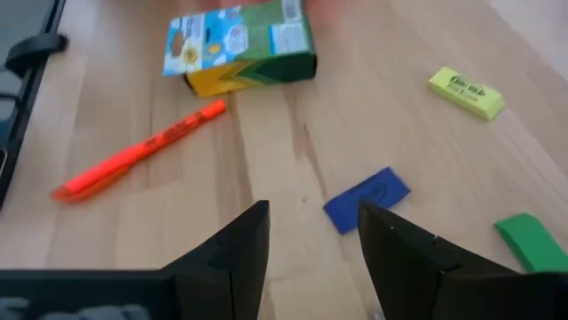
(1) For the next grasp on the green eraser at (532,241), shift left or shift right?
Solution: right
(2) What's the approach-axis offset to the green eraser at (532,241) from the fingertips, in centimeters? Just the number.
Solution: 3.2
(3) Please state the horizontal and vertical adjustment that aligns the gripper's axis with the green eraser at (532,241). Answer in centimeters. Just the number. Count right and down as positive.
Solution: 12.2, 3.8
